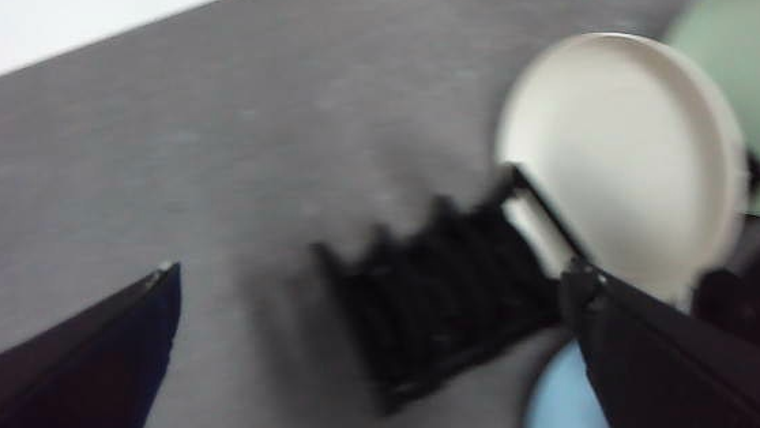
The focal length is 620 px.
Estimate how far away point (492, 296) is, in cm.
49.5
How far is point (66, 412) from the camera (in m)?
0.09
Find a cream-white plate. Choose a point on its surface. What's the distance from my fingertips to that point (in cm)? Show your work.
Where the fingertips would meet: pixel (373, 281), depth ≈ 13.3 cm
Cream-white plate: pixel (629, 161), depth ≈ 46.2 cm
Ahead = object depth − fingertip depth = 46.2 − 13.3 = 32.9 cm
Right of the fingertips ≈ 19.0 cm
Down from the fingertips ≈ -2.3 cm
Straight-line distance = √(ahead² + right² + down²) = √(32.9² + 19.0² + (-2.3)²) = 38.1 cm
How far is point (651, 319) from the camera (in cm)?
10.1
